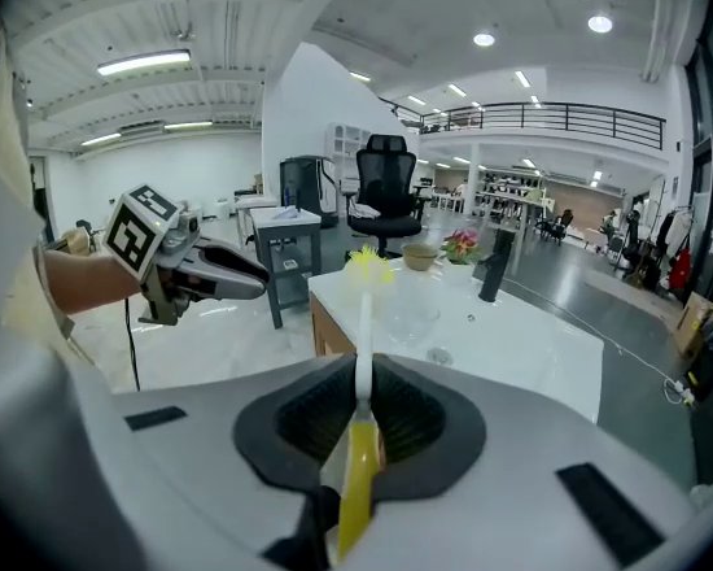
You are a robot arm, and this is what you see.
Prompt: Which of the spot at pixel <490, 305> or the spot at pixel <536, 375> is the shorter distance from the camera?
a) the spot at pixel <536, 375>
b) the spot at pixel <490, 305>
Response: a

Prompt: How far away does the spot at pixel <510, 173> sit from the point where this was shot?
a) 7.13 metres
b) 3.81 metres
Response: b

Prompt: From the camera, how far is the spot at pixel <471, 125>?
a) 4.03 metres
b) 8.77 metres
Response: a

Prompt: Tell me how much more distant the spot at pixel <289, 97> is than the spot at pixel <307, 217>.
a) 0.48 metres
b) 4.22 metres
c) 0.99 metres
d) 2.05 metres
Response: c

Prompt: How far is the spot at pixel <289, 97> away from the spot at pixel <307, 217>?
a) 15.54 metres
b) 4.96 metres
c) 2.80 metres
d) 8.78 metres
Response: c

Prompt: I want to know how far the spot at pixel <274, 258> is from the camera.
a) 2.47 metres
b) 1.46 metres
Response: b

Prompt: How much is the distance from the spot at pixel <510, 173> to the spot at pixel <536, 375>?
a) 11.78 metres
b) 6.05 metres
Response: b

